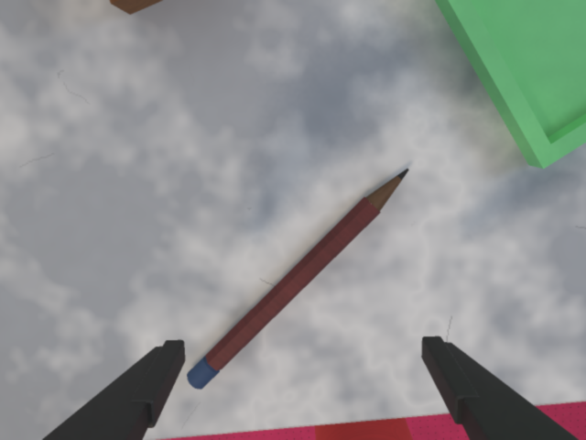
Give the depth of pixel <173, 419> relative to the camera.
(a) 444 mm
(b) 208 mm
b
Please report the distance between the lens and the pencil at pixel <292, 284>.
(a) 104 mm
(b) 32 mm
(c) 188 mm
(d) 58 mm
c
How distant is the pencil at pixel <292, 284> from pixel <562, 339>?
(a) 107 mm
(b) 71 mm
a
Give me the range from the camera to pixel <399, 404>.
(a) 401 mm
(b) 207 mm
b
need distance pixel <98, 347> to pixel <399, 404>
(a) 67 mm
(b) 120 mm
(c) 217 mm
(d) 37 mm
b
